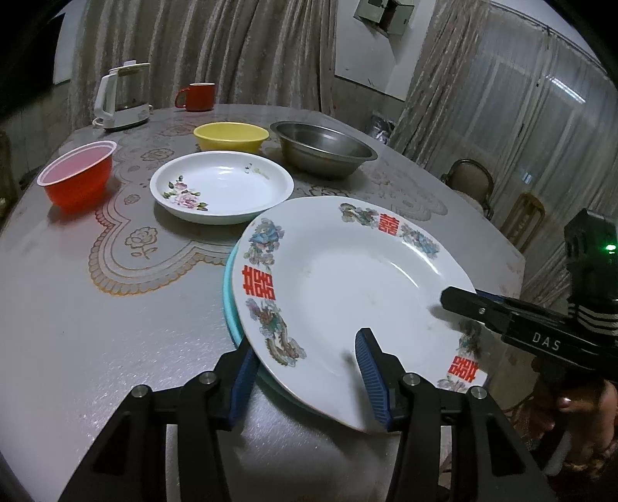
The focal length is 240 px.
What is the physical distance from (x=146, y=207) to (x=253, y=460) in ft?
0.804

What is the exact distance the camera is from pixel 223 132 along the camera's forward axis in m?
0.336

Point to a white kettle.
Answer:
[123, 102]

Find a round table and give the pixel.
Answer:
[96,329]

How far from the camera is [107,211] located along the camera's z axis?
7.28 inches

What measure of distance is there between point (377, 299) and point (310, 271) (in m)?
0.057

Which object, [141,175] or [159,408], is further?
[141,175]

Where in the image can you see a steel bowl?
[322,148]

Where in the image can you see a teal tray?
(230, 308)

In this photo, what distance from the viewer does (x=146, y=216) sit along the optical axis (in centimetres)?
19.5

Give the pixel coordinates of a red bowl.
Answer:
[77,177]

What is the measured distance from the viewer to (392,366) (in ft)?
0.276

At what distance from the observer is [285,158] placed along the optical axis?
0.334 metres

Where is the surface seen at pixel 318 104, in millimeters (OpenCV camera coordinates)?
(89, -1320, 1572)

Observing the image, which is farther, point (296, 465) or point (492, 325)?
point (492, 325)

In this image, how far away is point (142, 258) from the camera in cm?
16.2

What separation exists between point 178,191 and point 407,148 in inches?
101.89

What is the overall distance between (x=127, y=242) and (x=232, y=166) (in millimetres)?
165

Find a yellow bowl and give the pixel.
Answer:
(230, 136)

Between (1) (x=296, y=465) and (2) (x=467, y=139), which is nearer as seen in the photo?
(1) (x=296, y=465)

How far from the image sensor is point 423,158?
2.102 m

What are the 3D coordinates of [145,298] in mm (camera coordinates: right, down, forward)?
(-115, 21, 140)

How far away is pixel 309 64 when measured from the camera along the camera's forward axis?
1328 millimetres
